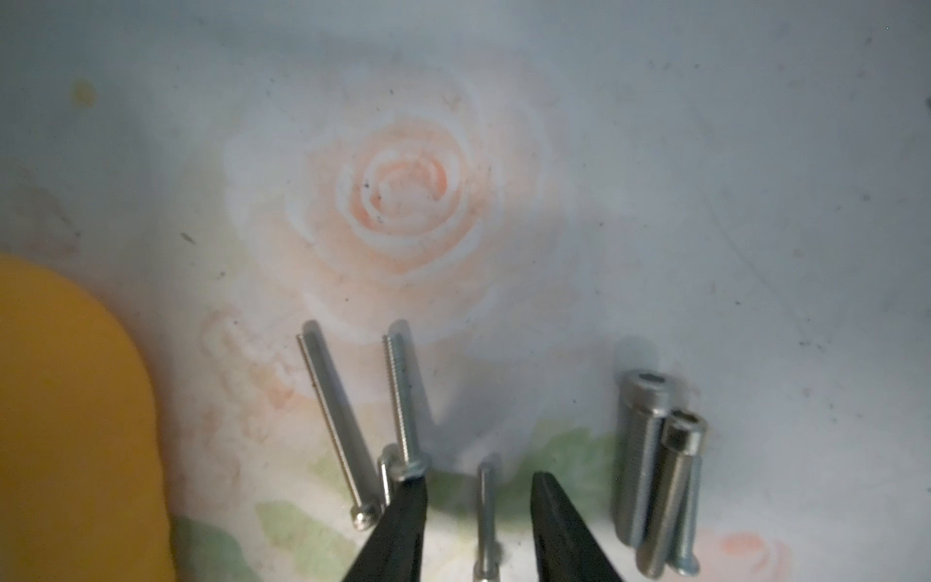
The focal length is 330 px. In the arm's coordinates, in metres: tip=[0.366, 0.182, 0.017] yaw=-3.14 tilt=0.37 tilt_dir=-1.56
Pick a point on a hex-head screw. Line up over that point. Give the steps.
Hex-head screw: at (412, 465)
Where the gripper would land: (472, 477)
Error right in the picture ≈ -0.018 m
Error up in the picture ≈ 0.004 m
Picture right, in the arm's axes = (cos(yaw), sin(yaw)) = (cos(-3.14), sin(-3.14)) = (-1.000, -0.002)
Picture up, in the arm's axes = (-sin(yaw), cos(yaw)) = (0.002, -1.000)
Move = error right * picture right + error up * picture up = -0.018 * (-1.000, -0.002) + 0.004 * (0.002, -1.000) = (0.018, -0.004) m
Goal = tip + move = (0.366, 0.182) + (0.018, -0.004) = (0.384, 0.178) m
Distance to move = sqrt(0.018^2 + (-0.004)^2) = 0.018 m
Lined up to begin with (within 0.02 m)? 0.018 < 0.02, so yes
